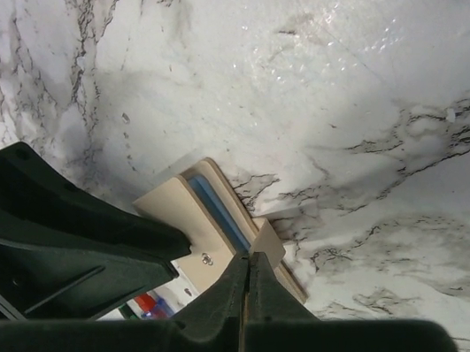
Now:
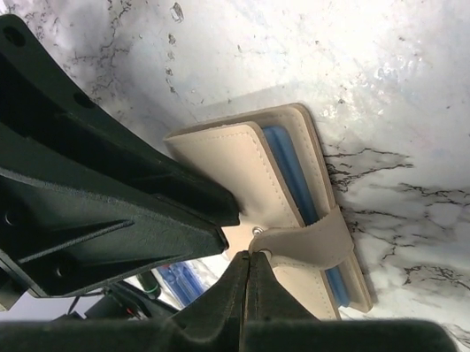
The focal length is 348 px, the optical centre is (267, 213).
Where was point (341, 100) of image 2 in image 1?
[227, 149]
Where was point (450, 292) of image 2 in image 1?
[342, 266]
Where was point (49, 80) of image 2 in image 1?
[47, 176]
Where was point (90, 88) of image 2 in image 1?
[81, 182]
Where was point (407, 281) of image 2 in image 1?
[317, 268]
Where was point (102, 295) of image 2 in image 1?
out of view
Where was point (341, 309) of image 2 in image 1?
hidden
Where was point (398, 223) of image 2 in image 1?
[291, 223]
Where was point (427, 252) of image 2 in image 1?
[315, 239]
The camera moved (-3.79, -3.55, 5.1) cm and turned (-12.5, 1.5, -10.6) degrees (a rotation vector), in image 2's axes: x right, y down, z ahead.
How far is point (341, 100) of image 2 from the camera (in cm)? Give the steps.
In image 1: (227, 149)
Lens distortion: small
Corrected for the turn = (227, 149) rotated by (12.5, -1.5, 10.6) degrees = (235, 58)
Parallax in x = 235 − 341 = -106 px
Pixels from centre = 235 − 267 = -32 px
Depth = (focal length × move right − pixels from centre × move ahead) / parallax = (348 × (-3.79) − (-32) × 5.1) / (-106) = (-1318.92 − (-163.2)) / (-106) = -1155.72 / (-106) = 10.9 cm
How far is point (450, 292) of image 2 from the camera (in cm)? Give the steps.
In image 1: (342, 266)
Lens distortion: small
Corrected for the turn = (342, 266) rotated by (12.5, -1.5, 10.6) degrees = (328, 202)
Parallax in x = 328 − 450 = -122 px
Pixels from centre = 328 − 267 = 61 px
Depth = (focal length × move right − pixels from centre × move ahead) / parallax = (348 × (-3.79) − 61 × 5.1) / (-122) = (-1318.92 − 311.1) / (-122) = -1630.02 / (-122) = 13.4 cm
